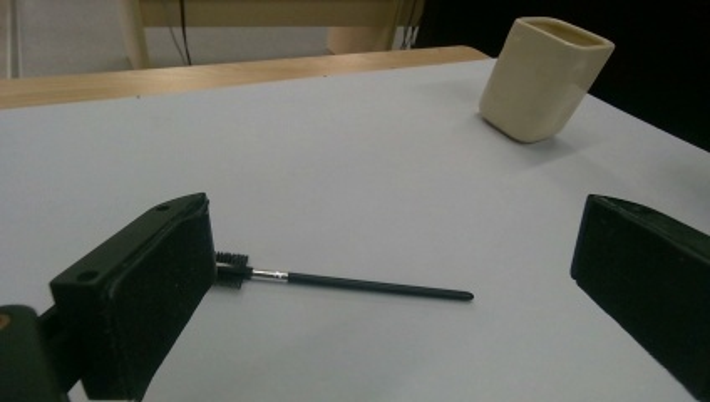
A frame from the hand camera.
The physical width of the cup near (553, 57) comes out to 97mm.
